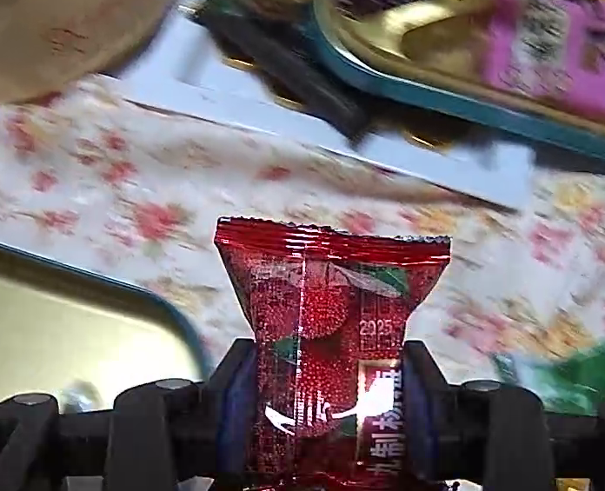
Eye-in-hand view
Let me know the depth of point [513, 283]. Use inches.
Maybe 13.5 in.

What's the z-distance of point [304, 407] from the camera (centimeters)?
It's roughly 13.0 cm from the lens.

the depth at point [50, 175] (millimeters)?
That's 343 mm.

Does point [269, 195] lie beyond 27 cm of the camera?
Yes.

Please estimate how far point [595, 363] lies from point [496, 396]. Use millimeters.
Looks like 231 mm.

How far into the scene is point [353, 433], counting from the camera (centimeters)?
It's roughly 12.7 cm from the lens.

